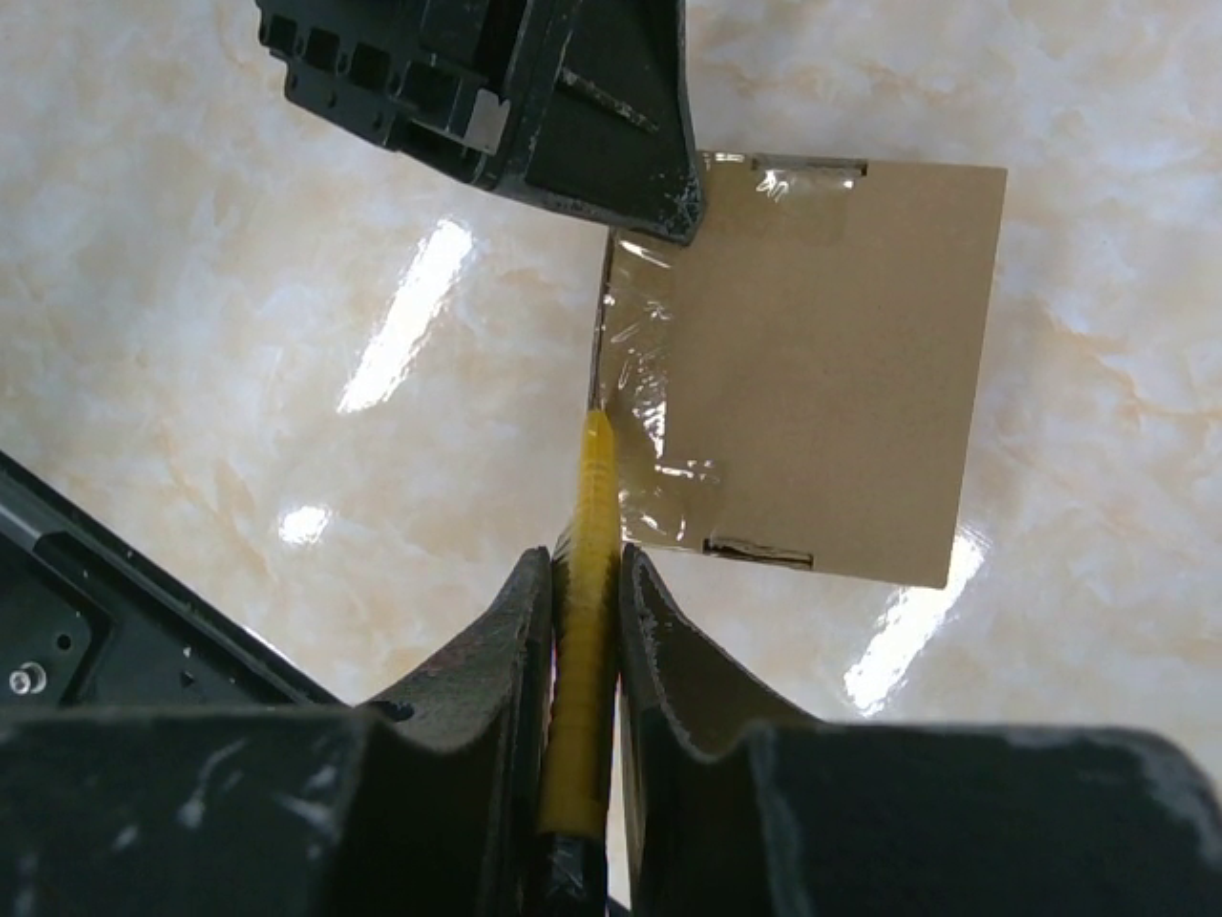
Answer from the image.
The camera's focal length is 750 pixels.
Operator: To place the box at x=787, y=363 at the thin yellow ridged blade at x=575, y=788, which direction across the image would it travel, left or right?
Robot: Left.
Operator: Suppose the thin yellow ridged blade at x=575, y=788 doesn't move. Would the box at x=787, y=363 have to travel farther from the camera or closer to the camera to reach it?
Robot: Closer.
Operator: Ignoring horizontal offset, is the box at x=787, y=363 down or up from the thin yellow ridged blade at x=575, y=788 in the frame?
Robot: Up.
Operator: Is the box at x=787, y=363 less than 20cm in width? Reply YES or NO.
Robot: YES.
